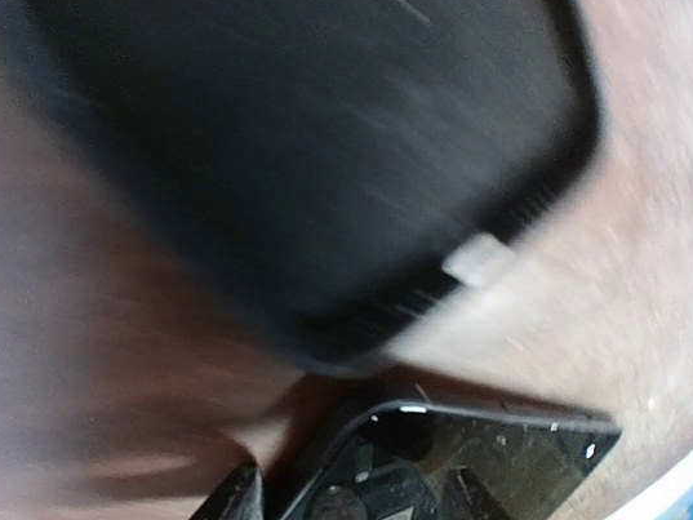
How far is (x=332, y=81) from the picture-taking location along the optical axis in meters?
0.06

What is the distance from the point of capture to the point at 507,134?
76 millimetres

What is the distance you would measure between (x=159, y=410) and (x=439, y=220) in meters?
0.07

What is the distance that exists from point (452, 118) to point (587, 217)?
0.05 metres

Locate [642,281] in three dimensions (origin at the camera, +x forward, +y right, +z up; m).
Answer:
(0.115, 0.093, -0.007)

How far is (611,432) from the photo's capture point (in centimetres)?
15.9

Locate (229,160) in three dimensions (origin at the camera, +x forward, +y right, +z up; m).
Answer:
(0.061, -0.017, 0.015)

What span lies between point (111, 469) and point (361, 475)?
0.193ft

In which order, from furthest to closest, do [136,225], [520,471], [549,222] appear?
[520,471] → [549,222] → [136,225]

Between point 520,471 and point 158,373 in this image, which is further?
point 520,471

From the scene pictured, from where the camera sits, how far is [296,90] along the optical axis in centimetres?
6.0

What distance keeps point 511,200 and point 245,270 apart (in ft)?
0.17

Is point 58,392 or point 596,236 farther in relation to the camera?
point 596,236

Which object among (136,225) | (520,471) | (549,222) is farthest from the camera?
(520,471)

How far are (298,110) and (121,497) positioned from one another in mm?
92

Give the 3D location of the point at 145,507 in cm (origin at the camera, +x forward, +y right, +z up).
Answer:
(8.6, -4.9, -6.0)

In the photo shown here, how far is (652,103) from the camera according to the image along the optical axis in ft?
0.28

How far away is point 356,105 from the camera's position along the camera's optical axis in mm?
63

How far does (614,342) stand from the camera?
12.4 centimetres

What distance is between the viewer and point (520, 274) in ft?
0.30

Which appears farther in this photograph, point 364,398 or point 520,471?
point 520,471

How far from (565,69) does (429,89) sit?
0.03m

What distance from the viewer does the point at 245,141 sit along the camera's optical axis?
2.38 inches
